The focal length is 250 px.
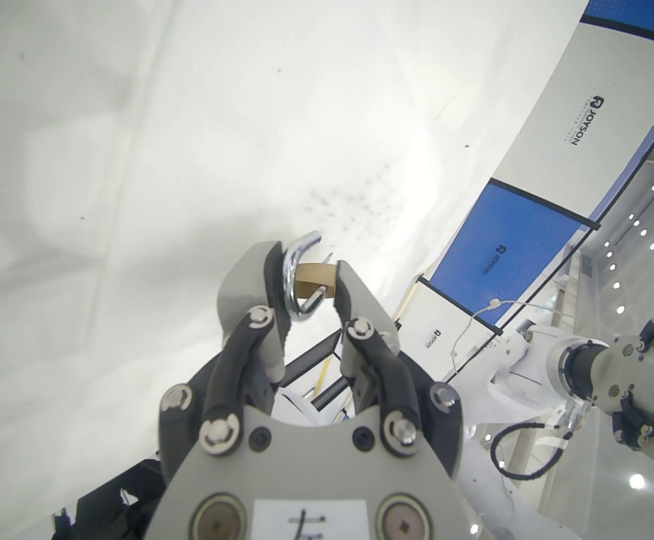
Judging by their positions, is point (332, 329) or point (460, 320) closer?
point (332, 329)

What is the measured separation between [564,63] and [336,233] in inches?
124.58

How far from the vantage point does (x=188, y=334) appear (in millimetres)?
153

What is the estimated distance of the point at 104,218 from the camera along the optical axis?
0.086 meters

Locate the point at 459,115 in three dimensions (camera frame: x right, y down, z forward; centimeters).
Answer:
(13.1, -14.6, 21.9)

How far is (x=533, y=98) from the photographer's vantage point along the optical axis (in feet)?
1.160

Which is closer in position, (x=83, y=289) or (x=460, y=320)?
(x=83, y=289)

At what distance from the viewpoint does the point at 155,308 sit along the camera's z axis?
124 mm

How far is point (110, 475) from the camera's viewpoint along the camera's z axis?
0.631ft

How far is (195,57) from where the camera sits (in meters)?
0.076

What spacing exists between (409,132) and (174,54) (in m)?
0.162

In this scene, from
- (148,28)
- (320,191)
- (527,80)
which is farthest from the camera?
(527,80)

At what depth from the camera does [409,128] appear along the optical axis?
178 millimetres

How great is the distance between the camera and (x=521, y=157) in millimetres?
2364

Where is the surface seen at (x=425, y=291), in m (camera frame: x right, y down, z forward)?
(1.713, 0.304, 3.853)

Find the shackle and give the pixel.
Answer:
[295,265]

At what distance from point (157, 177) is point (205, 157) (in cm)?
2.0

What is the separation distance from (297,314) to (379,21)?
0.486ft
